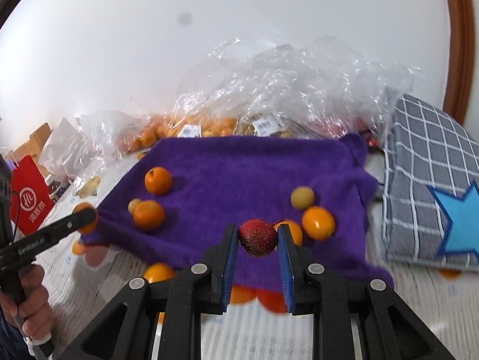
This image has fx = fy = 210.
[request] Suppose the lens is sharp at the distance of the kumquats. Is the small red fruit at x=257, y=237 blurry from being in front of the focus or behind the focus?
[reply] in front of the focus
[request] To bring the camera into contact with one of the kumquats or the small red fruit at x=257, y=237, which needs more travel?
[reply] the kumquats
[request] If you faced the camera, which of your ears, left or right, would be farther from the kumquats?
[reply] right
